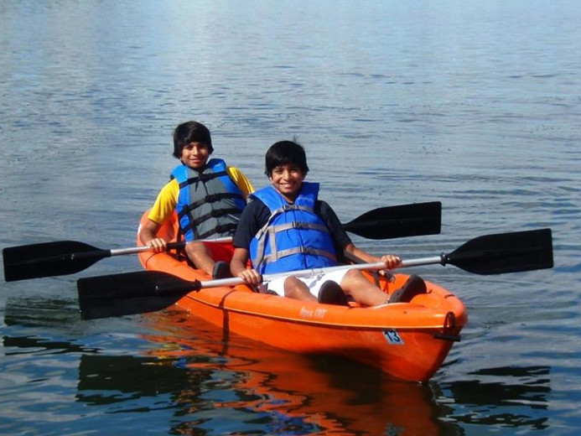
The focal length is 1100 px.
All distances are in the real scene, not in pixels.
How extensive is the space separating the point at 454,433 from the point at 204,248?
2845mm

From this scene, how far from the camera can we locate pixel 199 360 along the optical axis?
6640mm

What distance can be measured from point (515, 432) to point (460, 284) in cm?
282

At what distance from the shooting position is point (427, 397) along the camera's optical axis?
19.3 ft

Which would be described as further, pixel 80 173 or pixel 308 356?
pixel 80 173

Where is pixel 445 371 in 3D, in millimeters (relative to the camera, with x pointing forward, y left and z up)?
(6275, -884, -877)

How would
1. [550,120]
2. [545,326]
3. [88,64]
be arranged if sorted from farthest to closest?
1. [88,64]
2. [550,120]
3. [545,326]

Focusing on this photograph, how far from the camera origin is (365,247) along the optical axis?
9368mm

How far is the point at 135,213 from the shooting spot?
35.2 ft

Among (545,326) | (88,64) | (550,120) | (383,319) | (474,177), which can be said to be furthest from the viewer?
(88,64)

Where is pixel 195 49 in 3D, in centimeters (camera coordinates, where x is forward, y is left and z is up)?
(2951, 254, 451)

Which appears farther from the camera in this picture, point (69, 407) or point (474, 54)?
point (474, 54)

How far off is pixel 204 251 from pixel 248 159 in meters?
5.78

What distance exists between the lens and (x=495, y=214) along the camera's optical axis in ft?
34.1

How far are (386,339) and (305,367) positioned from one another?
717mm

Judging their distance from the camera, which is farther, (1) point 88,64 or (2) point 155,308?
(1) point 88,64

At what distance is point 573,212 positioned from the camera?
34.1 feet

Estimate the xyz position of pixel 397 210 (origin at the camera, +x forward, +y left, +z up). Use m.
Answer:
(8.06, -0.79, 0.06)

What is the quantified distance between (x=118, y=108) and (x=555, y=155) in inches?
301

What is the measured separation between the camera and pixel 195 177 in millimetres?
8225

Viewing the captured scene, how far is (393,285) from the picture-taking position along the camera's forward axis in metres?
6.83

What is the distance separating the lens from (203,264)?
763 centimetres

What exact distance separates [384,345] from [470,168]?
7029 millimetres
